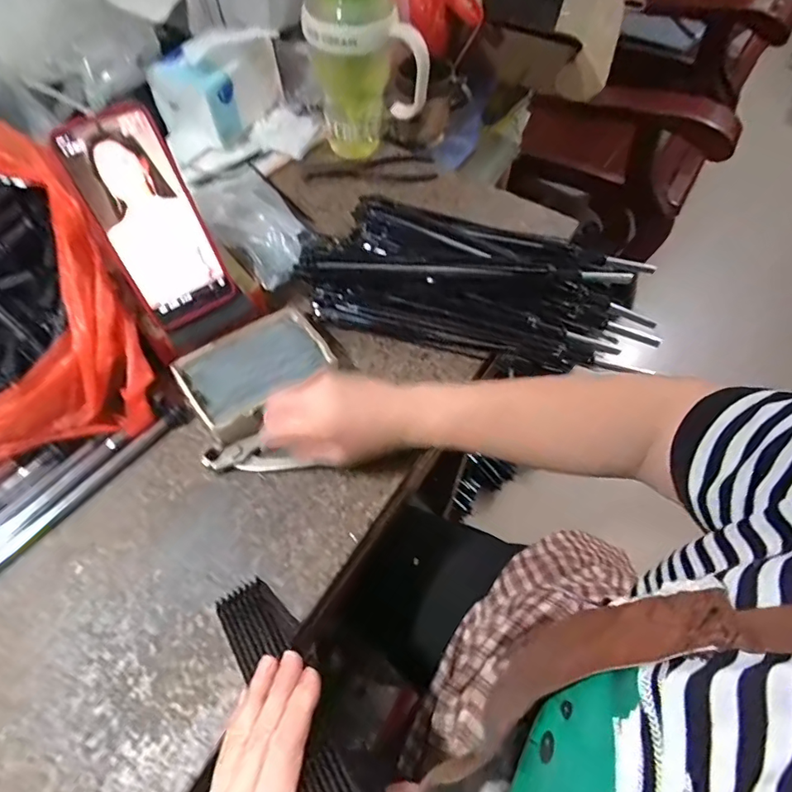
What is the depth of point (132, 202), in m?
0.416
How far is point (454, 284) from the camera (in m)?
0.521
